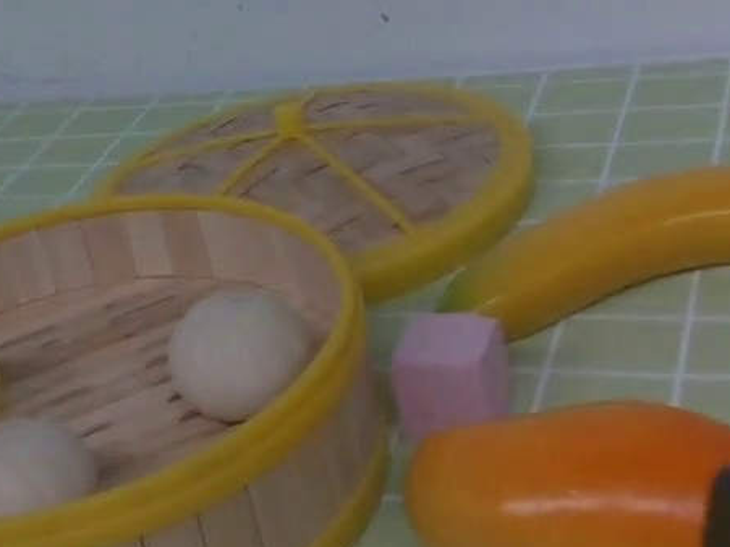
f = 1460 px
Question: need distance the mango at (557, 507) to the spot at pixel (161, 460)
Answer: 5.5 inches

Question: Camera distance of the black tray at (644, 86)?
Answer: I can't tell, because I don't see any black tray.

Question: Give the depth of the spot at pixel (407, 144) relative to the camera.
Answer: 28.1 inches

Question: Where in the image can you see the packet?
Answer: The camera can't see the packet from here.

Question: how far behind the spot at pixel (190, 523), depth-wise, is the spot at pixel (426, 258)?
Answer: 7.3 inches

